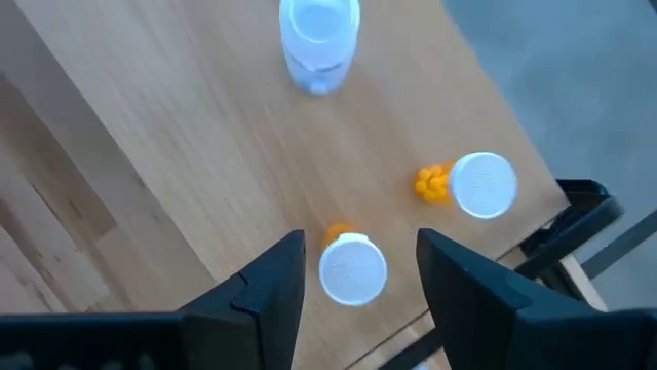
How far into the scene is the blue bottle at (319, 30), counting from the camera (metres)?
0.127 metres
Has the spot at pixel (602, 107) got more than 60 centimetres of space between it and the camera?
Yes
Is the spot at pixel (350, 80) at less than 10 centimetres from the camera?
No
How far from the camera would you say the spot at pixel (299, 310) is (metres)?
0.093 metres
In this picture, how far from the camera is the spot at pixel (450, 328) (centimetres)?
8.4 centimetres
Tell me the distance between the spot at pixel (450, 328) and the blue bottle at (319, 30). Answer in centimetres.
11.0 centimetres
